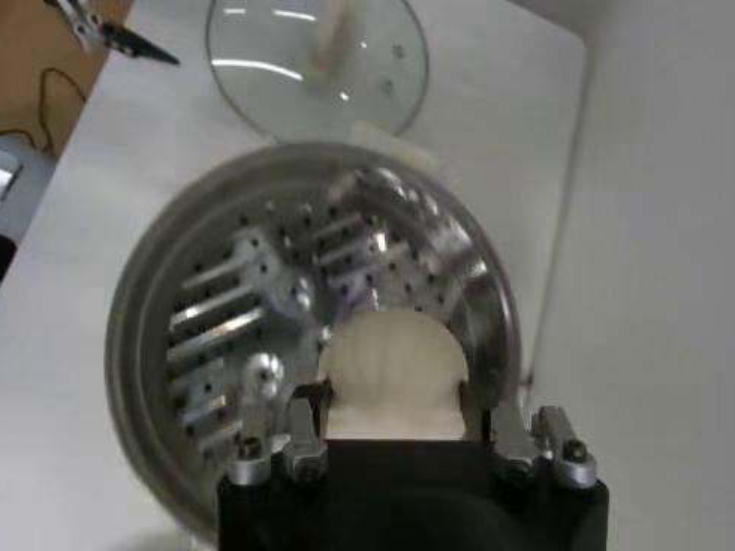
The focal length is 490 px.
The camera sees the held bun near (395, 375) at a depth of 221 millimetres.
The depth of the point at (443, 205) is 371 millimetres.
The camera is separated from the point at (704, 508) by 355 millimetres.
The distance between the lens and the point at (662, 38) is 574 millimetres.
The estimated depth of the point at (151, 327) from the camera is 340 millimetres.
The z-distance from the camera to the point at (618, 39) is 662 millimetres.
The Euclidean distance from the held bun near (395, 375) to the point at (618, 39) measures 662 millimetres.
